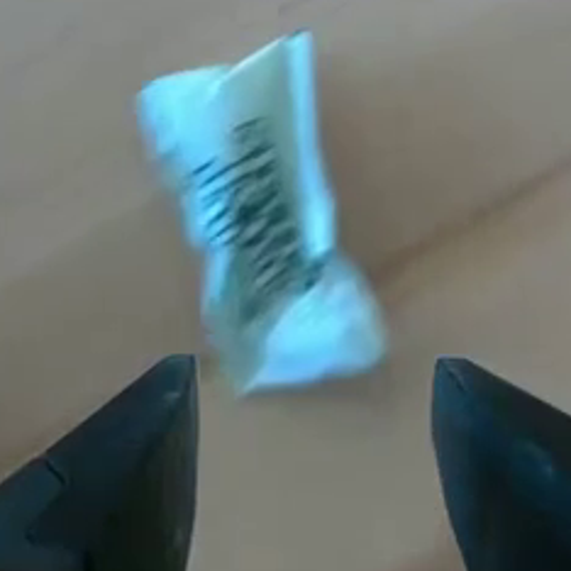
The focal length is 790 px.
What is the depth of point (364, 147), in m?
0.14
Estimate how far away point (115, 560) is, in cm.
6.4
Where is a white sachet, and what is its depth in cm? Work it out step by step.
Pixel: (291, 311)
Edges: (223, 67), (300, 382)
Size in pixels = √((300 − 223)² + (382 − 67)²) = 324 px
Physical size ≈ 5.7 cm
Distance from the camera = focal length × physical size / size in pixels = 790 × 5.7 / 324 = 13.9 cm
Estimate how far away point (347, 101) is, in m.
0.14
